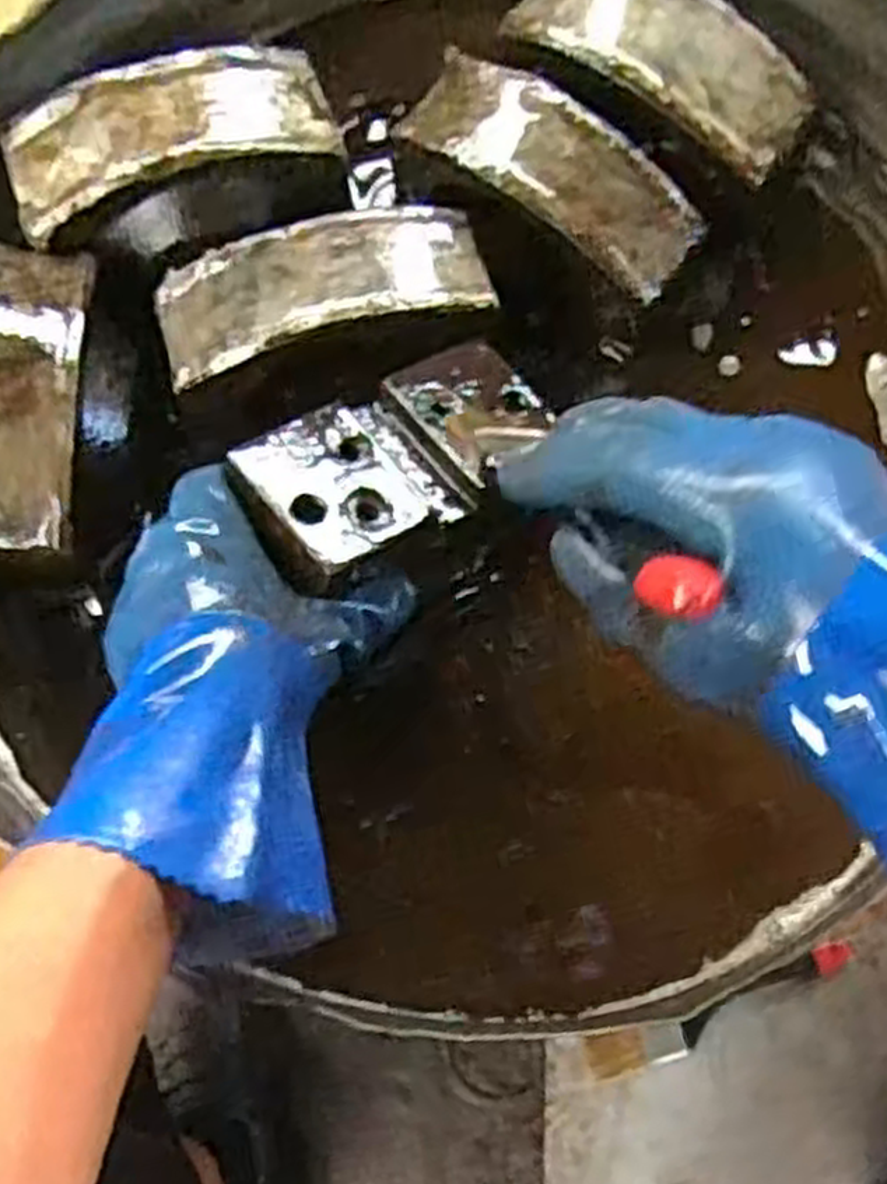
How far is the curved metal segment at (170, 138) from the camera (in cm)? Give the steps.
Edge pixels: (7, 180), (320, 83)
Real size ≈ 15.9 cm
Apparent size = √((320 − 7)² + (180 − 83)²) = 328 px
Focal length ≈ 1080 px
Depth = focal length × real size ÷ apparent size = 1080 × 15.9 ÷ 328 = 52.4 cm
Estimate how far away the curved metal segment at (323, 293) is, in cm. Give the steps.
Edge pixels: (160, 329), (475, 243)
Real size ≈ 15.5 cm
Apparent size = √((475 − 160)² + (329 − 243)²) = 327 px
Depth = focal length × real size ÷ apparent size = 1080 × 15.5 ÷ 327 = 51.2 cm
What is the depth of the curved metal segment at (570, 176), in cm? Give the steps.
Edge pixels: (432, 84), (686, 259)
Real size ≈ 15.1 cm
Apparent size = √((686 − 432)² + (259 − 84)²) = 308 px
Depth = focal length × real size ÷ apparent size = 1080 × 15.1 ÷ 308 = 52.9 cm
